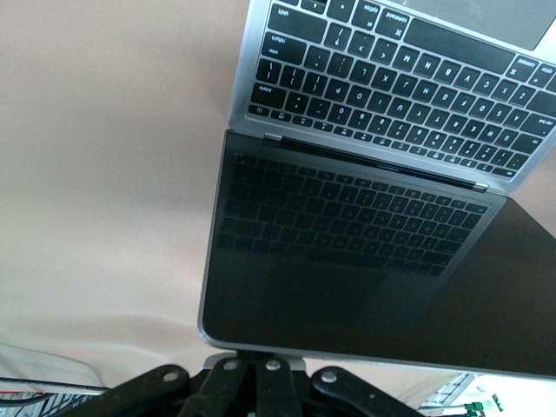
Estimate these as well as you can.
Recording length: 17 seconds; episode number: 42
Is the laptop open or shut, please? Open
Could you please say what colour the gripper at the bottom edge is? Black
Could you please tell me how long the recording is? 17 seconds
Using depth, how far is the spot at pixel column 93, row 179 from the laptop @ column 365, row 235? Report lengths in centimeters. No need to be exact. 25 cm
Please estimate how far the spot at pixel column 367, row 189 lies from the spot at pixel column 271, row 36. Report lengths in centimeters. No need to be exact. 14 cm
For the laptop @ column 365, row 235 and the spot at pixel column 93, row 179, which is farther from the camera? The spot at pixel column 93, row 179
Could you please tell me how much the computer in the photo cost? I can't tell from the photo.
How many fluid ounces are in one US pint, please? 16 US fluid ounces
